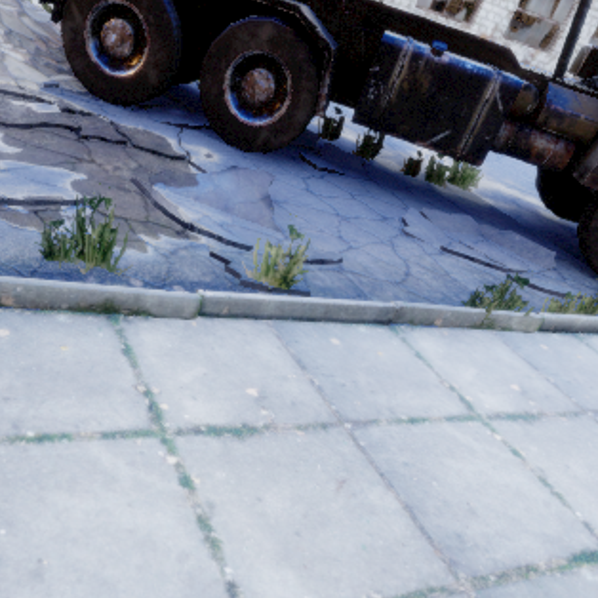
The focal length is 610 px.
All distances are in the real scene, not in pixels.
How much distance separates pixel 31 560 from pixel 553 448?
9.85 ft

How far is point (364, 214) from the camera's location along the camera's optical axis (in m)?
6.65

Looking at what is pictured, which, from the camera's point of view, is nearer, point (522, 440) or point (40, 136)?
point (522, 440)

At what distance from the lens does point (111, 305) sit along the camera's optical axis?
10.8 feet

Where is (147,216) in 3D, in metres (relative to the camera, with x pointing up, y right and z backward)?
(0.61, -1.18, -4.73)

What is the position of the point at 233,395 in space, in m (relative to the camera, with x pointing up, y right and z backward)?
(-0.50, -0.34, -3.05)

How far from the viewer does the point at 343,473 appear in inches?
110

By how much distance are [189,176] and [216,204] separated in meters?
0.42

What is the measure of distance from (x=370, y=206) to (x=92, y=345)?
177 inches

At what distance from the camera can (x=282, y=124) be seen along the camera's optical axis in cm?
696

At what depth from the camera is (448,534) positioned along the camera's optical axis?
105 inches

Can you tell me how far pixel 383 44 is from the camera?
638 cm

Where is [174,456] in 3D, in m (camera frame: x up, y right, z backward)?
(-0.68, -0.54, -2.50)

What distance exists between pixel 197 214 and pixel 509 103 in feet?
10.7

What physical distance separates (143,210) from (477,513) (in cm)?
328

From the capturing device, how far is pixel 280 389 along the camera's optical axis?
10.7 ft

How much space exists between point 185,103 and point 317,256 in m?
4.04

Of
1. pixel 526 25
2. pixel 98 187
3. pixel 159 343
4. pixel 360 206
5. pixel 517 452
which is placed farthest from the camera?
pixel 526 25

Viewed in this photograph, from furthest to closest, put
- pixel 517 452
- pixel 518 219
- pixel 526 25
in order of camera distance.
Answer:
pixel 526 25, pixel 518 219, pixel 517 452

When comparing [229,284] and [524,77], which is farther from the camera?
[524,77]

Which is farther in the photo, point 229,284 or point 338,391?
point 229,284

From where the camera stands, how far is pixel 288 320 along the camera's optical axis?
3982 millimetres

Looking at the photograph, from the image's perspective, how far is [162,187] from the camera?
5.37 metres
